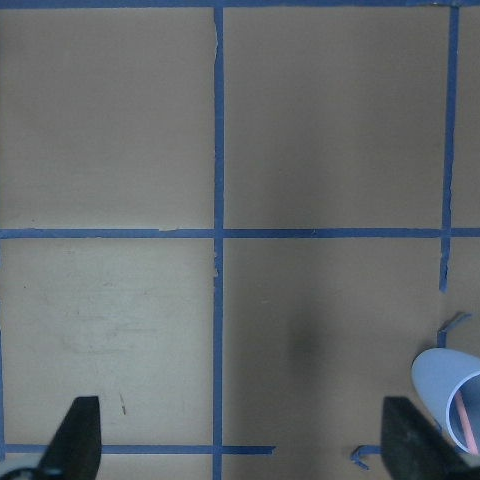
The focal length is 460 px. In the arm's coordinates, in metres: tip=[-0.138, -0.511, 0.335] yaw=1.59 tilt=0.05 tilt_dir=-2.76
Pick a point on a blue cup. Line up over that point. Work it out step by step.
Blue cup: at (444, 372)
Spot straight below the gripper: (219, 276)
Gap right in the picture ≈ 0.216 m
Gap up in the picture ≈ -0.089 m
Picture right, in the arm's axes = (cos(yaw), sin(yaw)) = (cos(1.59), sin(1.59)) = (-0.019, 1.000)
Picture up, in the arm's axes = (-sin(yaw), cos(yaw)) = (-1.000, -0.019)
Move = gap right × picture right + gap up × picture up = 0.216 × (-0.019, 1.000) + (-0.089) × (-1.000, -0.019) = (0.085, 0.218) m
Goal = tip + move = (-0.138, -0.511) + (0.085, 0.218) = (-0.053, -0.293) m
Distance to move = √(0.085² + 0.218²) = 0.234 m
Already lined up (within 0.02 m)? 0.234 ≥ 0.02, so no
